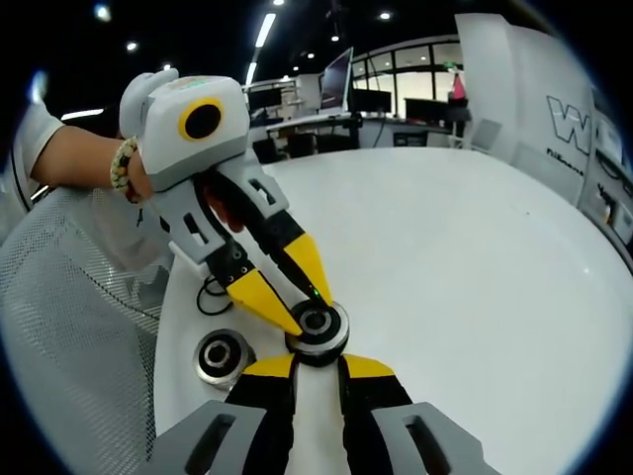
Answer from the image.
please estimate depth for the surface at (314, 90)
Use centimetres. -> 323.7 cm
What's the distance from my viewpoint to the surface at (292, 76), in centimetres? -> 302.4 cm
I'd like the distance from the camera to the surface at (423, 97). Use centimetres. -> 207.6 cm
